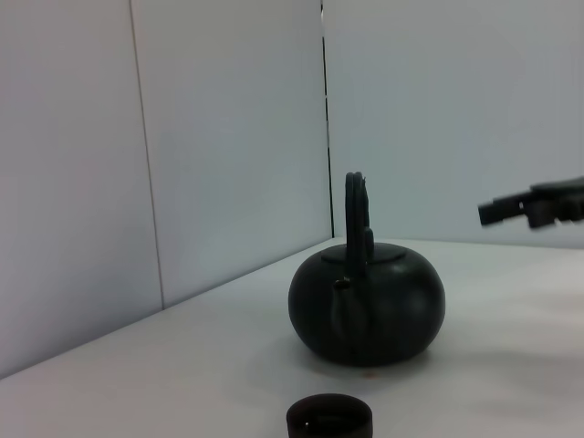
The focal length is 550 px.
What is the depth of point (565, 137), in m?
0.764
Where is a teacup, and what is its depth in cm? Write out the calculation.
Position in the image: (329, 422)
Edges: (286, 415), (371, 415)
Span in pixels = 371 - 286 = 85 px
Physical span ≈ 5.1 cm
Distance = focal length · physical span / span in pixels = 550 · 5.1 / 85 = 33.0 cm
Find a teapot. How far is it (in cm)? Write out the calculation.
Position in the image: (368, 311)
Edges: (296, 331), (404, 247)
Span in pixels = √((404 - 296)² + (331 - 247)²) = 137 px
Physical span ≈ 11.6 cm
Distance = focal length · physical span / span in pixels = 550 · 11.6 / 137 = 46.6 cm
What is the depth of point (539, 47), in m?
0.754
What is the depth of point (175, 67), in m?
0.653
